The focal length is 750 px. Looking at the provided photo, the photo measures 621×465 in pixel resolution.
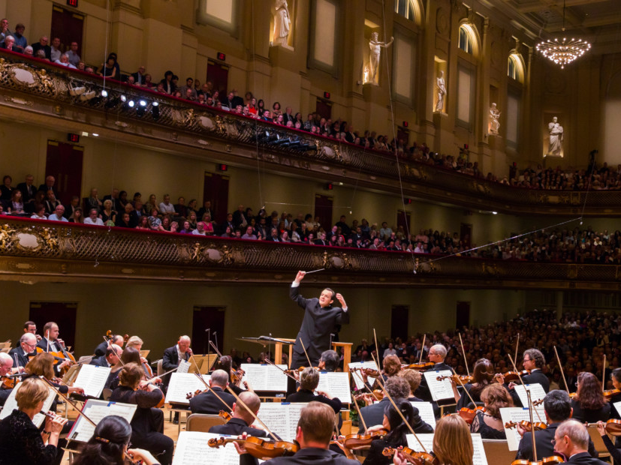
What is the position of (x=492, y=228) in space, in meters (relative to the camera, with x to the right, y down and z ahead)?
(8.24, -0.19, 33.38)

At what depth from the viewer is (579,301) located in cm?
3278

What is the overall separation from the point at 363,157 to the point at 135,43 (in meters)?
7.90

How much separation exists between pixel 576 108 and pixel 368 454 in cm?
3231

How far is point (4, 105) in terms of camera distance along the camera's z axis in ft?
49.2

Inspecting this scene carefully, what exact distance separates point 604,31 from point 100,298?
2643 cm

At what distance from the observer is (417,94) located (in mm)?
28773

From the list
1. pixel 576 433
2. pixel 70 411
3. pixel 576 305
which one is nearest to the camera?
pixel 576 433

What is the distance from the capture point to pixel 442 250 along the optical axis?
87.9ft

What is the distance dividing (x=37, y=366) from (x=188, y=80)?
12568 millimetres

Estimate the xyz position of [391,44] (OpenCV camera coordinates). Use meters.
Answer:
(2.99, -6.93, 27.43)

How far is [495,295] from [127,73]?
20.3 metres

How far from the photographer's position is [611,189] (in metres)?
30.5

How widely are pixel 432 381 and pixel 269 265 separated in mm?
10430

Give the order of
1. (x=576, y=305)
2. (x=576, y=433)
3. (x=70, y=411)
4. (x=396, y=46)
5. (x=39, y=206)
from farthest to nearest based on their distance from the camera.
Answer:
(x=576, y=305), (x=396, y=46), (x=39, y=206), (x=70, y=411), (x=576, y=433)

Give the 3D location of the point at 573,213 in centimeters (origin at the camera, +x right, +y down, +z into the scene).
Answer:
(1119, -82, 3128)

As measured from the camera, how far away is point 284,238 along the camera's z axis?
66.4 feet

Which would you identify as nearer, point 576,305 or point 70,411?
point 70,411

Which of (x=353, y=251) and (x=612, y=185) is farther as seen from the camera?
(x=612, y=185)

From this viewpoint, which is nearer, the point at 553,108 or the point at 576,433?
the point at 576,433

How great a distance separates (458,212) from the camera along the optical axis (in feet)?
104

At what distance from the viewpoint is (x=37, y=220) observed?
1466 centimetres

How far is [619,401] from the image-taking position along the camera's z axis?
7.72m
